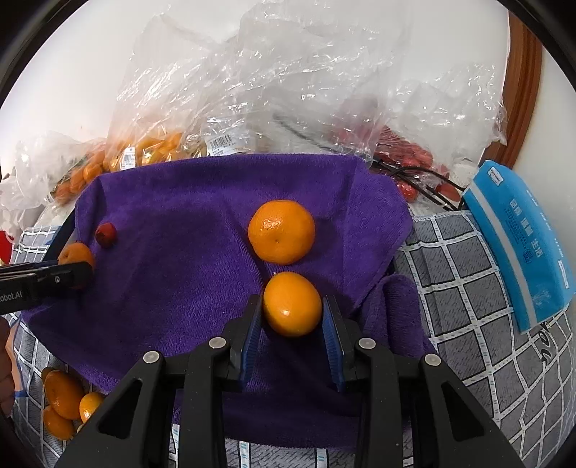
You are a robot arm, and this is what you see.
[INFO] estimated depth of the point at column 149, row 142: 9.0 in
[INFO] estimated depth of the point at column 141, row 297: 5.3 in
[INFO] estimated depth of the point at column 153, row 391: 1.8 in
[INFO] estimated depth of the point at column 307, row 325: 3.9 in
[INFO] estimated depth of the point at column 192, row 84: 8.0 in
[INFO] estimated depth of the point at column 239, row 94: 7.0 in
